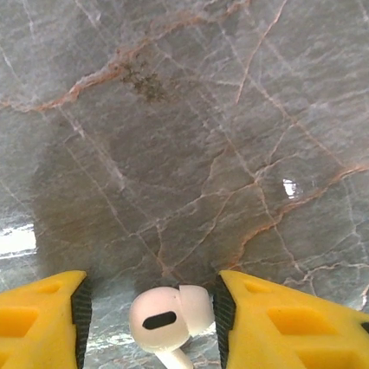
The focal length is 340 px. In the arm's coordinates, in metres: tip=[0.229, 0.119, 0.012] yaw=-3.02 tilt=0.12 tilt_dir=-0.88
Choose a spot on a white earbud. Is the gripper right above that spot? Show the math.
White earbud: at (170, 317)
Going straight down, the gripper lands at: (153, 285)
Gap right in the picture ≈ 0.006 m
Gap up in the picture ≈ -0.001 m
Picture right, in the arm's axes = (cos(yaw), sin(yaw)) = (cos(-3.02), sin(-3.02)) = (-0.993, -0.121)
Picture up, in the arm's axes = (-sin(yaw), cos(yaw)) = (0.121, -0.993)
Move = gap right · picture right + gap up · picture up = 0.006 · (-0.993, -0.121) + (-0.001) · (0.121, -0.993) = (-0.006, 0.000) m
New position = tip + move = (0.229, 0.119) + (-0.006, 0.000) = (0.223, 0.119) m
Distance to move = √((-0.006)² + 0.000²) = 0.006 m
Lined up (within 0.02 m)? 0.006 < 0.02, so yes
